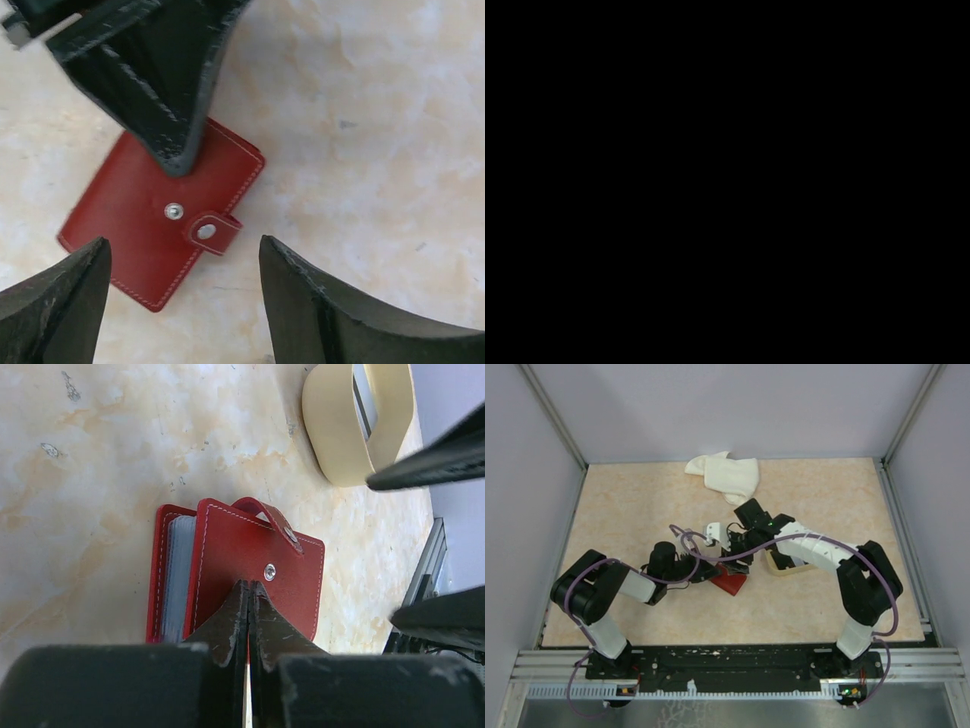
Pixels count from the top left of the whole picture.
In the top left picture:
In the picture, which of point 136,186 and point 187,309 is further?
point 187,309

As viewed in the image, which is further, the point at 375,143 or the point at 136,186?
the point at 375,143

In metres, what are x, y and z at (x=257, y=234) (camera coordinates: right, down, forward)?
(0.009, 0.033, 0.234)

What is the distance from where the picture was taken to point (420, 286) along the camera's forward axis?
0.832 feet

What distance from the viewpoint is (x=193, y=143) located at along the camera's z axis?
17.5cm

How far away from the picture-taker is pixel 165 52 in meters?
0.142

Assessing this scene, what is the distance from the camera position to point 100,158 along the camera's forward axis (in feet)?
0.704

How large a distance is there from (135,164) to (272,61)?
10.0cm

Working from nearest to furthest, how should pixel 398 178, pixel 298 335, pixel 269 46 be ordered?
1. pixel 298 335
2. pixel 269 46
3. pixel 398 178

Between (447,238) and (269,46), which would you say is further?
(447,238)

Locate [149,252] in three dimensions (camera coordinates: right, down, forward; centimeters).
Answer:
(-5.1, 3.8, 20.0)

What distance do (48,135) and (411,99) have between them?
0.217 m

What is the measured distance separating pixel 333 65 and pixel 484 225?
0.140m

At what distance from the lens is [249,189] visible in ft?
0.680

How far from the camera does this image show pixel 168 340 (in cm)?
23.2

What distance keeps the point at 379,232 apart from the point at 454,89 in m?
0.096

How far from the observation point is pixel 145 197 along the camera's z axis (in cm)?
19.9

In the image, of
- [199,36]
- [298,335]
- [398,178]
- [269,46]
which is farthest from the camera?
[398,178]

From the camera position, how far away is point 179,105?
16.0 cm

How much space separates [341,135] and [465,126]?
7.7 cm

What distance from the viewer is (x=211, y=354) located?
23.7 cm

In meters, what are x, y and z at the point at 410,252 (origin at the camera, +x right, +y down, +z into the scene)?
(0.104, 0.045, 0.250)

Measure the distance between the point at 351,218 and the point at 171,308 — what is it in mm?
124
